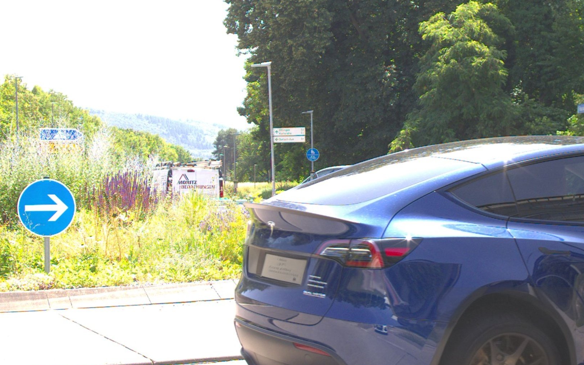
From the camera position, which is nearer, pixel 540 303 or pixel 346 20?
pixel 540 303

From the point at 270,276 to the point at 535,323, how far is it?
1.42 meters

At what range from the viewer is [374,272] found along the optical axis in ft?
20.1

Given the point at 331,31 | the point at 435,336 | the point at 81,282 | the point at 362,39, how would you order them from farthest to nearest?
the point at 362,39
the point at 331,31
the point at 81,282
the point at 435,336

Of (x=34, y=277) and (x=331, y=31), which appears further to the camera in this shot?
(x=331, y=31)

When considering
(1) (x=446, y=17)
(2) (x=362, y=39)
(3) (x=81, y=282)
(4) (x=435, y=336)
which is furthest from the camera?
(2) (x=362, y=39)

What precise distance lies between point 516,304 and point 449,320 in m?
0.40

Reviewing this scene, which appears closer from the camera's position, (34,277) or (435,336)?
(435,336)

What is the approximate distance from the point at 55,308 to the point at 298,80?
156ft

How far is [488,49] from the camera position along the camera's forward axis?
5113 cm

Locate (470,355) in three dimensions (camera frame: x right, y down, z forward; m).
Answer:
(0.91, 0.88, 6.33)

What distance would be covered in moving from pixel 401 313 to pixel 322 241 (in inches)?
21.5

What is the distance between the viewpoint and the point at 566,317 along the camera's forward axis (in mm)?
6512

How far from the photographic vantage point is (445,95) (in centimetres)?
5167

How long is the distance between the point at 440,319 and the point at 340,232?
66cm

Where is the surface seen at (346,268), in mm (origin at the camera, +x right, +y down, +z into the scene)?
(272, 422, 6124)

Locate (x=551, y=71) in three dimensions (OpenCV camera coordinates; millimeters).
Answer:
(12185, -5173, 58091)

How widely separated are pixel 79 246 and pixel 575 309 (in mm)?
8789

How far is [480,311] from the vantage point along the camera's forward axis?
6.26 m

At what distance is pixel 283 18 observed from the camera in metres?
57.1

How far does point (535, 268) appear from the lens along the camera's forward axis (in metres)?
6.51

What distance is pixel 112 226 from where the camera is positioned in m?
14.9

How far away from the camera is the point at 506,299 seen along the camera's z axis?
6.42 metres
